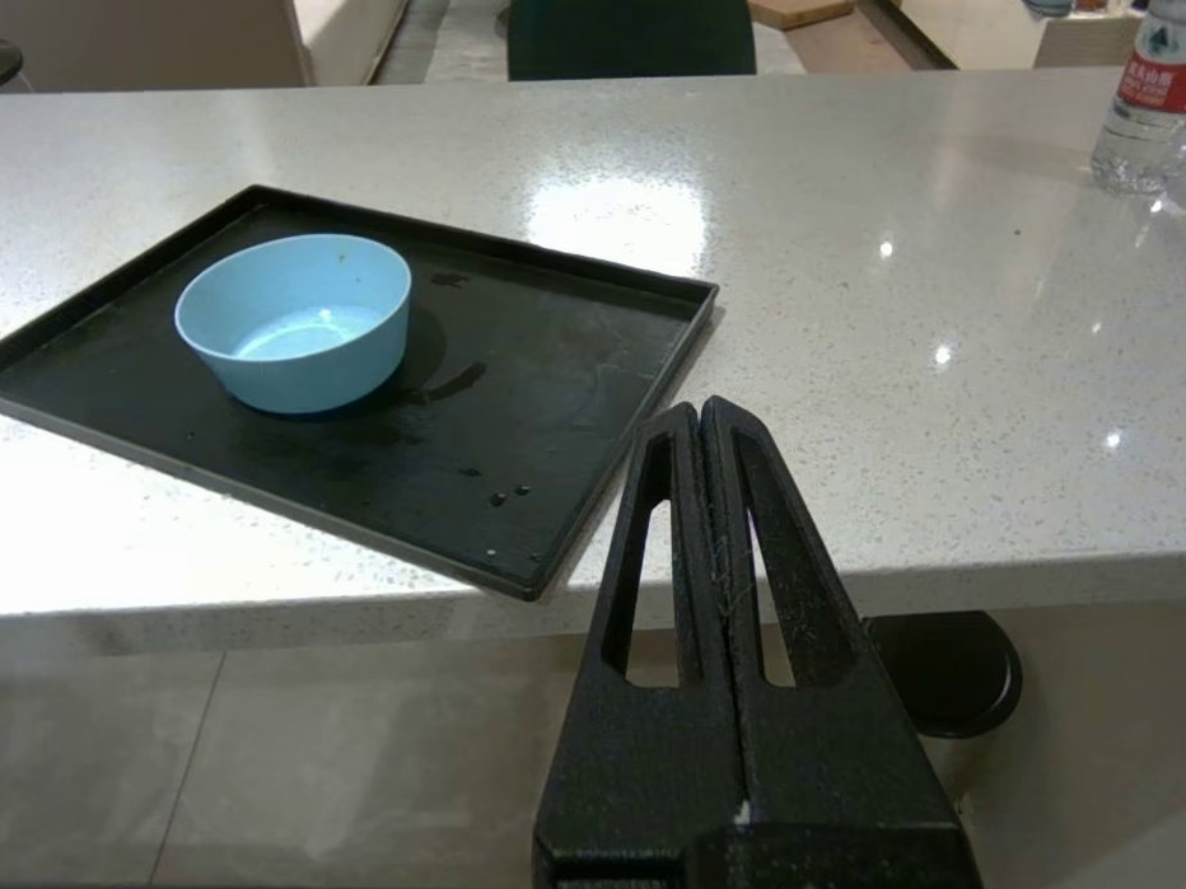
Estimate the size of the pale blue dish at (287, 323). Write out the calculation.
True size ~ 12.1 cm
Edges: (176, 323), (406, 323)
Size in pixels = 406 - 176 = 230 px
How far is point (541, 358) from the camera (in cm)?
46.8
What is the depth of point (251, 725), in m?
1.229
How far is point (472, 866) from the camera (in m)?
1.093
